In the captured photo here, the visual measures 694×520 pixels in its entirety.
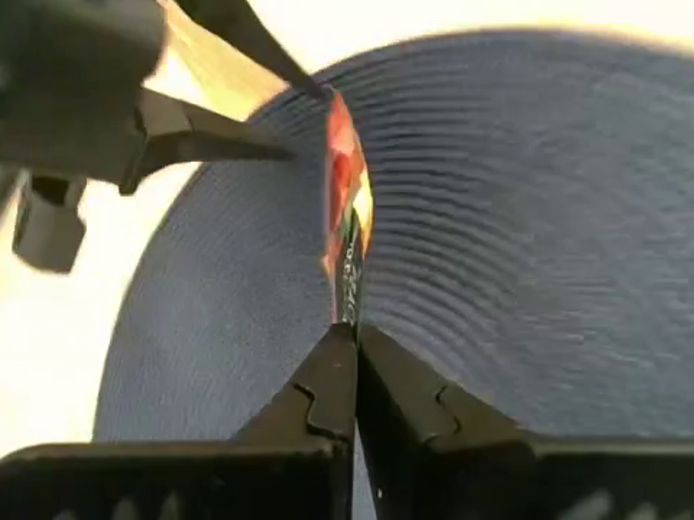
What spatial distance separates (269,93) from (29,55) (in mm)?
145

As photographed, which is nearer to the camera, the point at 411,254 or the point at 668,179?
the point at 668,179

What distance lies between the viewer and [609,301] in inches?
5.52

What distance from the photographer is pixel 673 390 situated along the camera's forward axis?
12.8 cm

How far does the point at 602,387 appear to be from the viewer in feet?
0.451

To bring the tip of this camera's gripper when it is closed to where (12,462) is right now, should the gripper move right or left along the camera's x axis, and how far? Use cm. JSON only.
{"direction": "left", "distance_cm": 2.7}

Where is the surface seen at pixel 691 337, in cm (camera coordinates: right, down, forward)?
(9.0, 2.0, 12.8)

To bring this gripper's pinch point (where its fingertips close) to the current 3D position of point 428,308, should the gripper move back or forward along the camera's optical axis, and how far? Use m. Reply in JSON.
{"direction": "forward", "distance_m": 0.062}

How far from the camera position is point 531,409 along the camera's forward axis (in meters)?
0.146

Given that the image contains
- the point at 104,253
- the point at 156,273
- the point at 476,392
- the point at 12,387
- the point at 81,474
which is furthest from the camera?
the point at 12,387

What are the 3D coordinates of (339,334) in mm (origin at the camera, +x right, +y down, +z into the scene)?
(-2, 15, 98)

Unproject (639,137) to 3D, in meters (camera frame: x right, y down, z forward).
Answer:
(0.087, -0.036, 0.144)

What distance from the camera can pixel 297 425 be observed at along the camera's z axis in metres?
0.060

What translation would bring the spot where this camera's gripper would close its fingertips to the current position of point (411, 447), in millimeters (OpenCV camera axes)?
(6, 6, -46)

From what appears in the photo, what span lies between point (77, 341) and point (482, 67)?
0.305m

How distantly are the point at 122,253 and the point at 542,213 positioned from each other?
0.846ft

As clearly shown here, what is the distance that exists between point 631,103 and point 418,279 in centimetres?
8.6

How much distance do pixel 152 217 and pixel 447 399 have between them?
0.858ft

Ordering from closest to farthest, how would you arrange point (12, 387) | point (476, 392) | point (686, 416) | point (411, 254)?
point (686, 416), point (476, 392), point (411, 254), point (12, 387)

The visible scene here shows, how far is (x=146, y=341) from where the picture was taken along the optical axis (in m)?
0.267

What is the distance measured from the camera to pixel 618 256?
0.464 feet

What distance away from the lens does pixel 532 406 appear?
0.146 meters

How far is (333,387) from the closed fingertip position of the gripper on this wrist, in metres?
0.038

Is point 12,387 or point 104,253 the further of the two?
point 12,387

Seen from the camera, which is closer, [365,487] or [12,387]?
[365,487]

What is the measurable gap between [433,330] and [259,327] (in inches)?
3.40

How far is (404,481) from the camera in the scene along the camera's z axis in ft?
0.223
